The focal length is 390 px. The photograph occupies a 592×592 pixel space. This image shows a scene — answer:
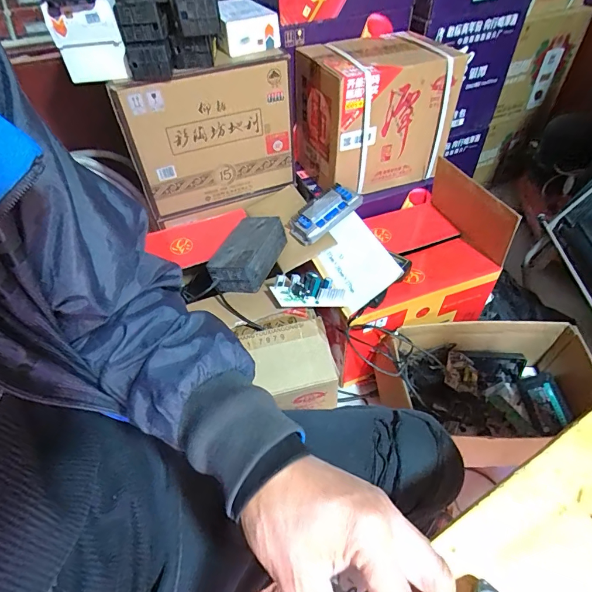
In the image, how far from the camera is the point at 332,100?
0.81 metres

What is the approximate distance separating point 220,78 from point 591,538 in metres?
0.89

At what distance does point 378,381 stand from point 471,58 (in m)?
0.87

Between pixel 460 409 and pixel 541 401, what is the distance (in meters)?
0.18

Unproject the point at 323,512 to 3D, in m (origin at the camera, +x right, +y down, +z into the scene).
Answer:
(0.016, 0.125, 0.224)

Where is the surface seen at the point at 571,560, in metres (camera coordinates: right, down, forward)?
(0.199, 0.191, 0.280)

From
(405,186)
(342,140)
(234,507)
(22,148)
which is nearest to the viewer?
(22,148)

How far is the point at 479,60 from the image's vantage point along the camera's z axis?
3.449ft

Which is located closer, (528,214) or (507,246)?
(507,246)

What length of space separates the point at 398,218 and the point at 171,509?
0.84 m

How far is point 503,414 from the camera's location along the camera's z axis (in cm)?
84.8

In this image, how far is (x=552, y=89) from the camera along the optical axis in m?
1.27

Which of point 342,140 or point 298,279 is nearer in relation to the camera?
point 298,279

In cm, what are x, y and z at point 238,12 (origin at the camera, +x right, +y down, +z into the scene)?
(-12.4, -60.9, 83.1)

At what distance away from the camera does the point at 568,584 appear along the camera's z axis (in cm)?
27.1

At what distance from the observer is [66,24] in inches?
26.65

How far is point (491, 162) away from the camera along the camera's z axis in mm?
1417

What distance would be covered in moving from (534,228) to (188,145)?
1063 mm

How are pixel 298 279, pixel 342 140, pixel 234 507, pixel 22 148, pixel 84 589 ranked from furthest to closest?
pixel 342 140
pixel 298 279
pixel 84 589
pixel 234 507
pixel 22 148

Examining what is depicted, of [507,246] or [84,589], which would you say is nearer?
[84,589]

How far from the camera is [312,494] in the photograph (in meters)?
0.23

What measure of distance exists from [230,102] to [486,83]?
0.77 metres

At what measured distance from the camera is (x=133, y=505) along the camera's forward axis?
36.0cm
